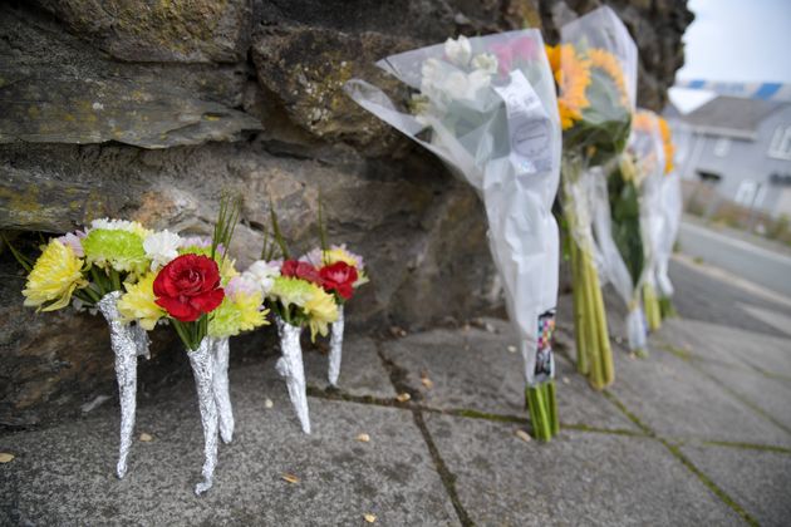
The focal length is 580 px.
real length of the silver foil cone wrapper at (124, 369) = 17.1 cm
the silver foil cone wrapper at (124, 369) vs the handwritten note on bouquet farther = the handwritten note on bouquet
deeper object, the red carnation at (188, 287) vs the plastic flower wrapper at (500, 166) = the plastic flower wrapper
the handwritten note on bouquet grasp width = 5.0 cm
